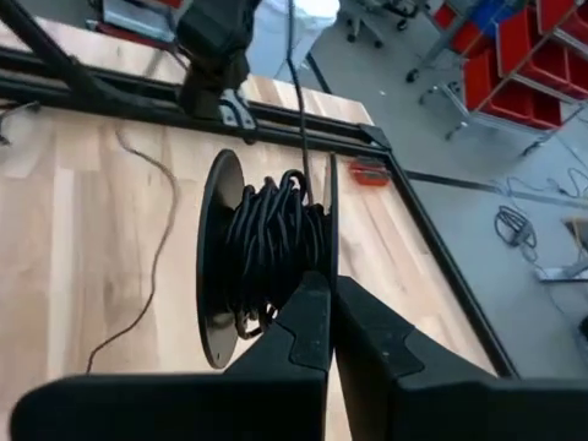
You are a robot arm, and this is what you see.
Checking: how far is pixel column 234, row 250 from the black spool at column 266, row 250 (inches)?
Roughly 0.4 in
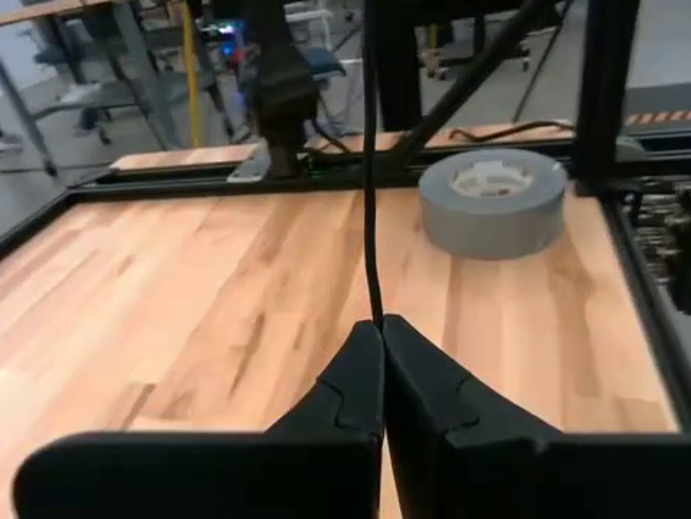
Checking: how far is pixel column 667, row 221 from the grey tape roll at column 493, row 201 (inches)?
Roughly 10.0 in
